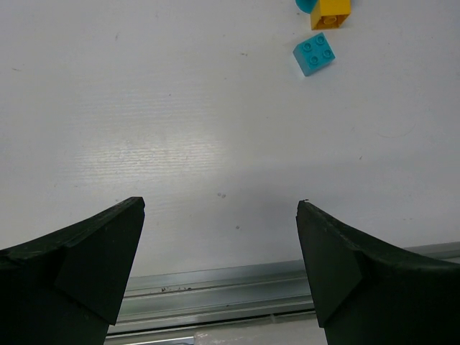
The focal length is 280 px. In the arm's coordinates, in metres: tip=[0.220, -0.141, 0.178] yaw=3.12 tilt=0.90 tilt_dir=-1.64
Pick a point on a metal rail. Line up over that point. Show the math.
Metal rail: at (216, 291)
Going straight down, the gripper lands at: (216, 192)
Gap right in the picture ≈ 0.001 m
Gap up in the picture ≈ -0.115 m
Picture right, in the arm's axes = (cos(yaw), sin(yaw)) = (cos(3.12), sin(3.12)) = (-1.000, 0.022)
Picture up, in the arm's axes = (-sin(yaw), cos(yaw)) = (-0.022, -1.000)
Move = gap right × picture right + gap up × picture up = 0.001 × (-1.000, 0.022) + (-0.115) × (-0.022, -1.000) = (0.002, 0.115) m
New position = tip + move = (0.220, -0.141) + (0.002, 0.115) = (0.222, -0.026) m
Distance to move = √(0.002² + 0.115²) = 0.115 m
Lined up already (within 0.02 m)? 0.115 ≥ 0.02, so no
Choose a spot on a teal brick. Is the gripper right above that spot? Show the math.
Teal brick: at (315, 54)
Going straight down, the gripper lands at: (216, 192)
Gap right in the picture ≈ 0.106 m
Gap up in the picture ≈ 0.148 m
Picture right, in the arm's axes = (cos(yaw), sin(yaw)) = (cos(3.12), sin(3.12)) = (-1.000, 0.022)
Picture up, in the arm's axes = (-sin(yaw), cos(yaw)) = (-0.022, -1.000)
Move = gap right × picture right + gap up × picture up = 0.106 × (-1.000, 0.022) + 0.148 × (-0.022, -1.000) = (-0.109, -0.146) m
New position = tip + move = (0.220, -0.141) + (-0.109, -0.146) = (0.111, -0.287) m
Distance to move = √((-0.109)² + (-0.146)²) = 0.182 m
Lined up (within 0.02 m)? 0.182 ≥ 0.02, so no
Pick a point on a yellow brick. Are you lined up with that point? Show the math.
Yellow brick: at (330, 11)
Going straight down, the gripper lands at: (216, 192)
Gap right in the picture ≈ 0.117 m
Gap up in the picture ≈ 0.189 m
Picture right, in the arm's axes = (cos(yaw), sin(yaw)) = (cos(3.12), sin(3.12)) = (-1.000, 0.022)
Picture up, in the arm's axes = (-sin(yaw), cos(yaw)) = (-0.022, -1.000)
Move = gap right × picture right + gap up × picture up = 0.117 × (-1.000, 0.022) + 0.189 × (-0.022, -1.000) = (-0.121, -0.186) m
New position = tip + move = (0.220, -0.141) + (-0.121, -0.186) = (0.099, -0.327) m
Distance to move = √((-0.121)² + (-0.186)²) = 0.222 m
Lined up (within 0.02 m)? 0.222 ≥ 0.02, so no
